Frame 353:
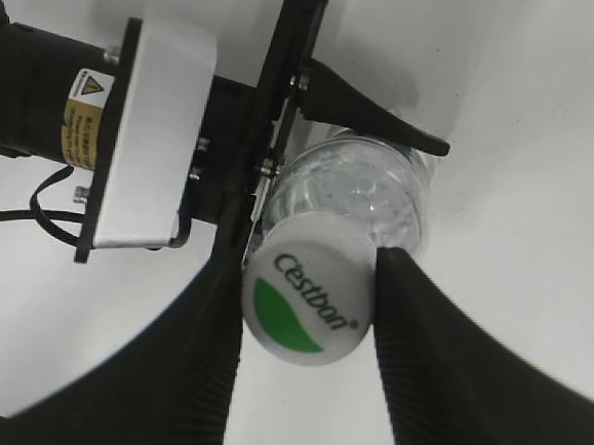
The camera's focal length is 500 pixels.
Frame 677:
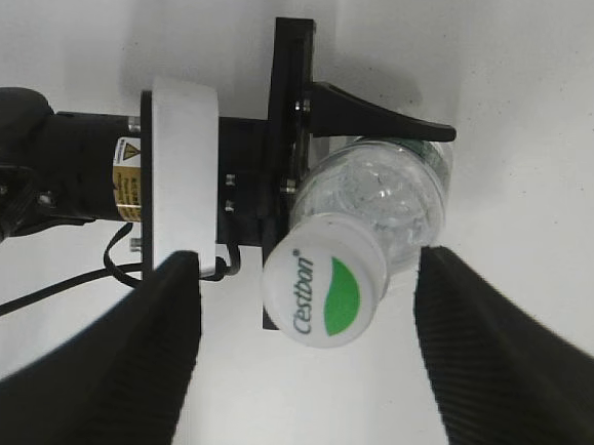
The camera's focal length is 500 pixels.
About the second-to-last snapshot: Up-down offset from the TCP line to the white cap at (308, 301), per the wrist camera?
down by 0.004 meters
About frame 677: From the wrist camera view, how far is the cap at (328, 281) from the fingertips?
0.020 meters
